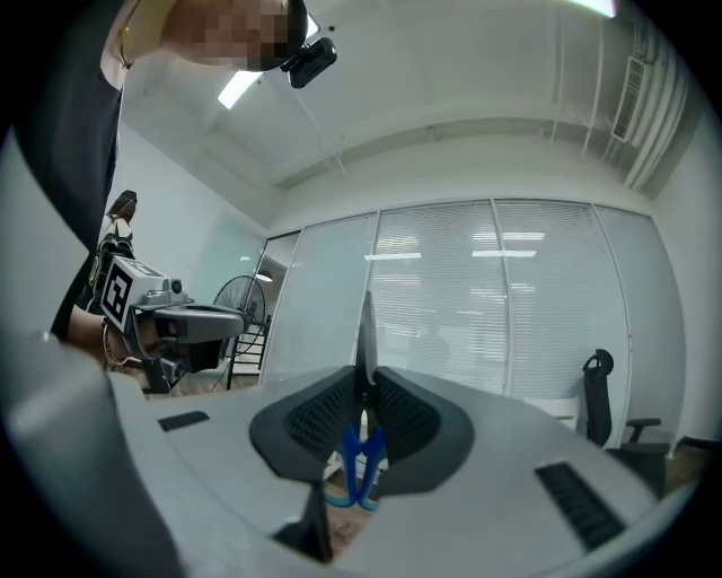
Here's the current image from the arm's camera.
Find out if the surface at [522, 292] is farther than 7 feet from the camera Nope.
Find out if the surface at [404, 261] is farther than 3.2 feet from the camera Yep.
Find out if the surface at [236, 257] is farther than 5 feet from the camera Yep.
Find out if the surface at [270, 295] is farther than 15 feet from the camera Nope.
